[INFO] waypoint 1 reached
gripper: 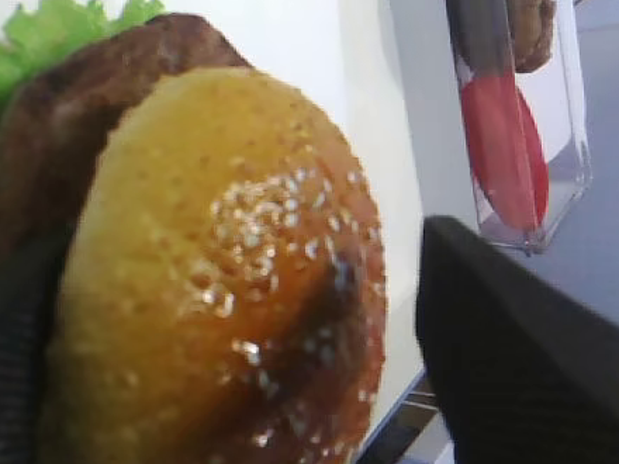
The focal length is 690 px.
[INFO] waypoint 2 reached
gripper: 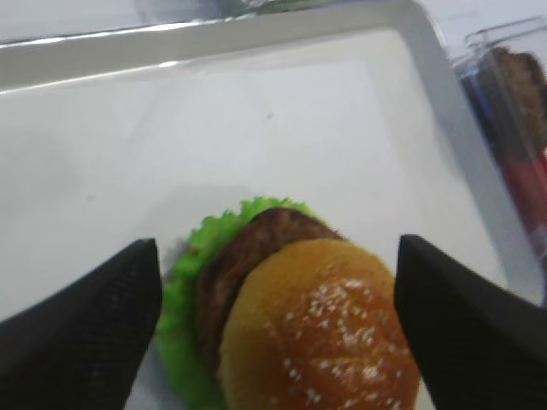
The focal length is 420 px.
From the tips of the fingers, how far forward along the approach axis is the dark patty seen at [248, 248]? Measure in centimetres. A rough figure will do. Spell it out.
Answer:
Five centimetres
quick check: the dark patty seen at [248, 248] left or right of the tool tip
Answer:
Left
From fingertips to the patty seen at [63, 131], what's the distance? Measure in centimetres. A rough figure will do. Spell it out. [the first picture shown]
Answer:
Four centimetres
